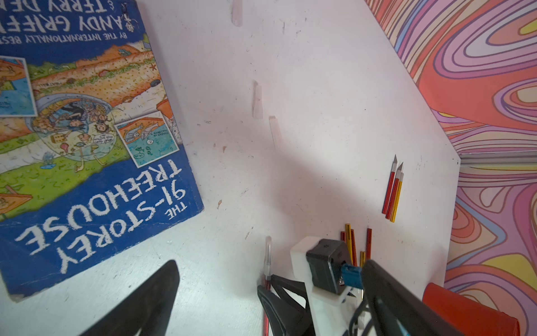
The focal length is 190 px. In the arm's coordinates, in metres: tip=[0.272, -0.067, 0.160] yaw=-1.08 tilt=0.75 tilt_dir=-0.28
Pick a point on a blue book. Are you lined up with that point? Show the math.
Blue book: pixel (87, 146)
Where the gripper would land if it went straight down: (201, 217)
Error right in the image ≈ -0.092 m
Error up in the image ≈ 0.067 m
Image right, in the arm's axes = (cos(yaw), sin(yaw)) = (cos(-1.08), sin(-1.08)) = (0.471, -0.882)
Image up, in the arm's axes = (-sin(yaw), cos(yaw)) = (0.882, 0.471)
Move = error right × image right + error up × image up = -0.092 × (0.471, -0.882) + 0.067 × (0.882, 0.471) = (0.016, 0.113) m
Target = tip + move = (0.272, -0.067) + (0.016, 0.113) = (0.288, 0.046) m
Distance to move = √(0.016² + 0.113²) = 0.114 m
Lined up (within 0.02 m)? 0.114 ≥ 0.02, so no
